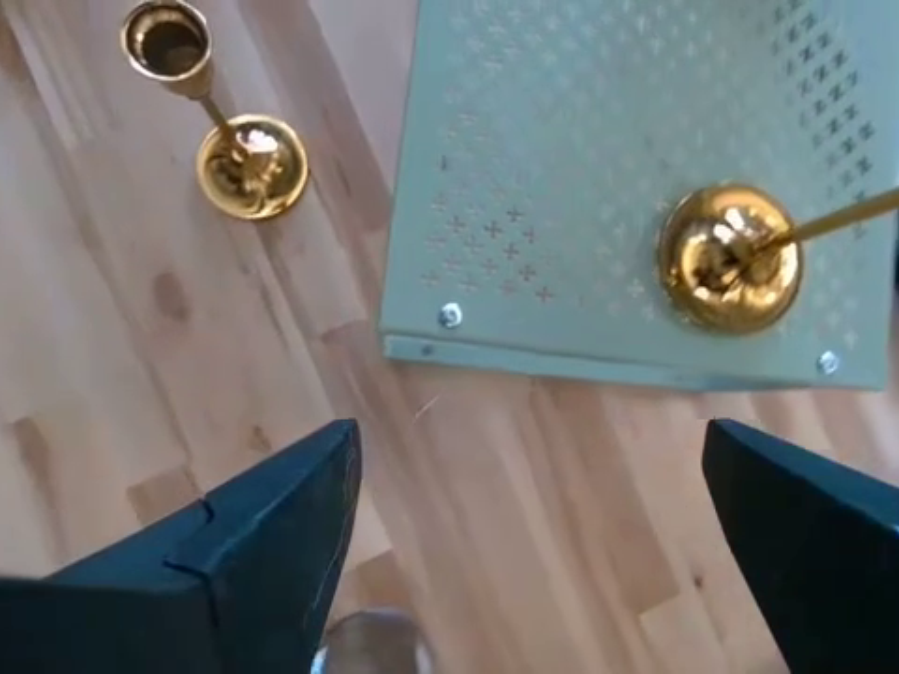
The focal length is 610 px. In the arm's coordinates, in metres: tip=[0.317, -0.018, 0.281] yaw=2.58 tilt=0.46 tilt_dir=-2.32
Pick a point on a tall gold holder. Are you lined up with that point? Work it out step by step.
Tall gold holder: at (253, 160)
Spot straight below the gripper: (461, 407)
Offset right in the image ≈ -0.129 m
Offset up in the image ≈ 0.151 m
Image right, in the arm's axes = (cos(yaw), sin(yaw)) = (cos(2.58), sin(2.58)) = (-0.846, 0.533)
Image up, in the arm's axes = (-sin(yaw), cos(yaw)) = (-0.533, -0.846)
Move = offset right × image right + offset up × image up = -0.129 × (-0.846, 0.533) + 0.151 × (-0.533, -0.846) = (0.029, -0.197) m
Goal = tip + move = (0.317, -0.018) + (0.029, -0.197) = (0.346, -0.215) m
Distance to move = √(0.029² + (-0.197)²) = 0.199 m
Lined up (within 0.02 m)? 0.199 ≥ 0.02, so no
